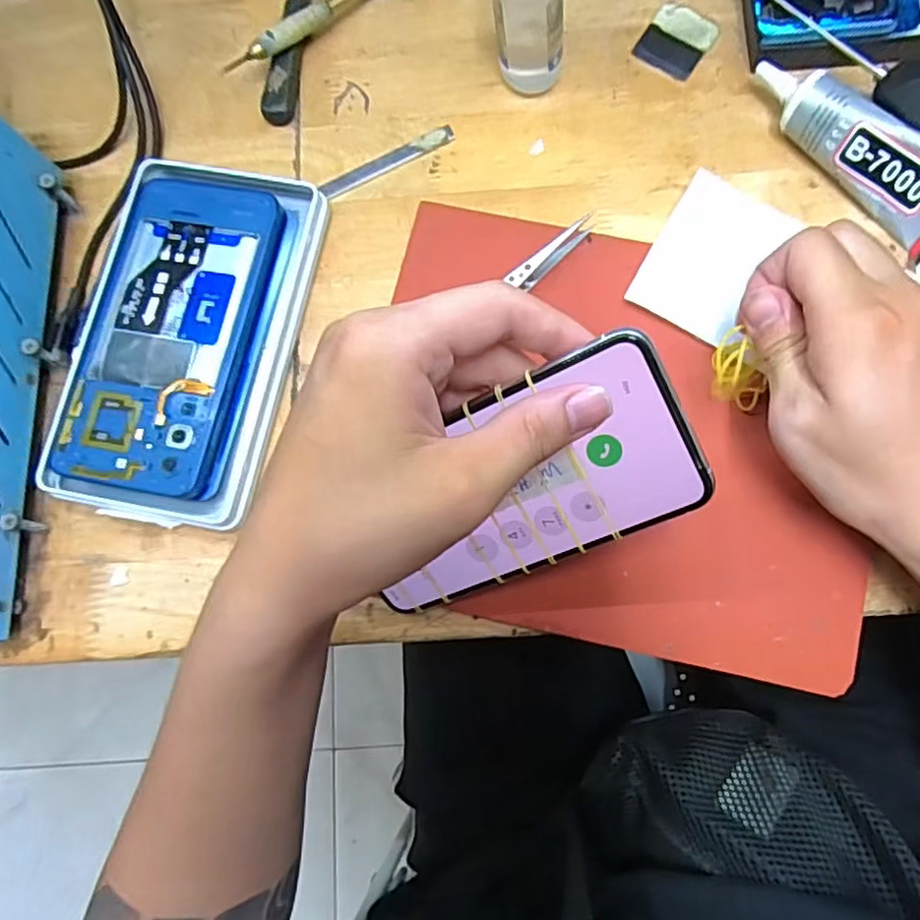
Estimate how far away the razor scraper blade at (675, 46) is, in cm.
34.3
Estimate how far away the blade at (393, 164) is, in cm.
33.7
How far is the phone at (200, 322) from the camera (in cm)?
31.7
